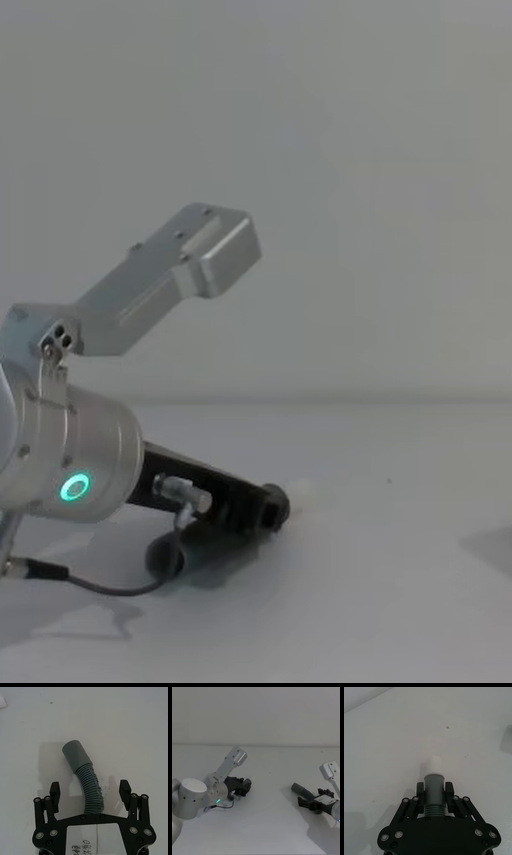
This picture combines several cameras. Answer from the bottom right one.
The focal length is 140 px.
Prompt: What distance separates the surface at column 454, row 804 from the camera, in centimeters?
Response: About 14.5 centimeters

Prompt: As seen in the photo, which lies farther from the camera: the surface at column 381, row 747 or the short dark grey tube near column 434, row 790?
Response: The surface at column 381, row 747

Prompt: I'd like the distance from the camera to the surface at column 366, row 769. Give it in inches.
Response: About 8.3 inches

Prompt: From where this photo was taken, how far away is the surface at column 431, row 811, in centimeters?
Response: About 14.6 centimeters

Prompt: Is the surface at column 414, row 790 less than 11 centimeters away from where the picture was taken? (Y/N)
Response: N

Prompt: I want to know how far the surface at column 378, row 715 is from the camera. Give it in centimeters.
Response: About 28.1 centimeters

